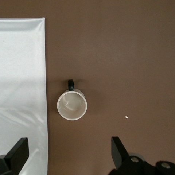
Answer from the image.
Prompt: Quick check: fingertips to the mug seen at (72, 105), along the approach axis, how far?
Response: ~37.0 cm

